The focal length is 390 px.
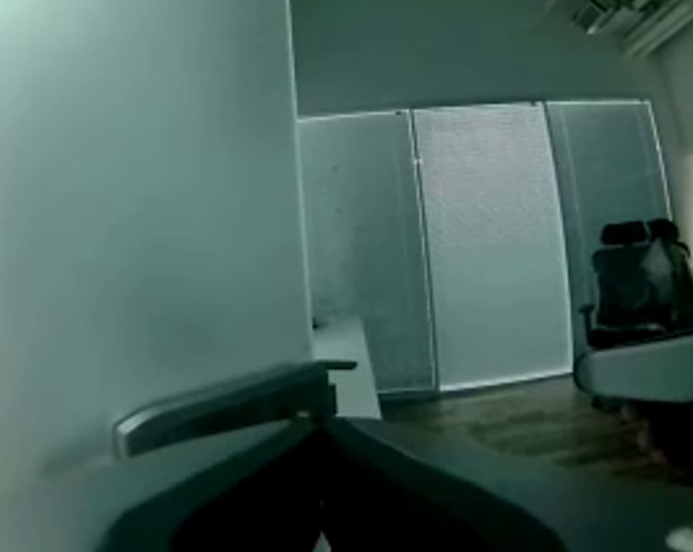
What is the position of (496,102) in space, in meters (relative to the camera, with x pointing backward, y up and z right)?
(-2.932, 1.394, 1.248)

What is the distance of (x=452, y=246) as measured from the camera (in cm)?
295.8

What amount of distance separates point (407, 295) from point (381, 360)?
1.751 feet

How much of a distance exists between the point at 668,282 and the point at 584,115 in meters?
1.611

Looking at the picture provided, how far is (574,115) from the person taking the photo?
116.81 inches

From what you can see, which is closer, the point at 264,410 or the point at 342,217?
the point at 264,410

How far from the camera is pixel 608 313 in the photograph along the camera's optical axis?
255.7 cm

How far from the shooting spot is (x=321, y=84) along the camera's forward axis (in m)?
2.904

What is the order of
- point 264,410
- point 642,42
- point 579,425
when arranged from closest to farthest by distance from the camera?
point 264,410 < point 579,425 < point 642,42

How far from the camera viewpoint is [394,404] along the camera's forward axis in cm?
291.0

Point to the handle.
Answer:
(222, 407)

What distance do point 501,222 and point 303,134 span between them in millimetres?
1712

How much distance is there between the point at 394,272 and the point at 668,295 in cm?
192.0

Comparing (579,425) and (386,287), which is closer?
(579,425)

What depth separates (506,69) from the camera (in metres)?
2.928

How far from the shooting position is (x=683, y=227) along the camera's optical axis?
3009 millimetres

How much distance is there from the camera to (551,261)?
2959 mm

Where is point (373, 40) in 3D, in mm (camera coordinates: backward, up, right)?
(-2902, 1945, 249)
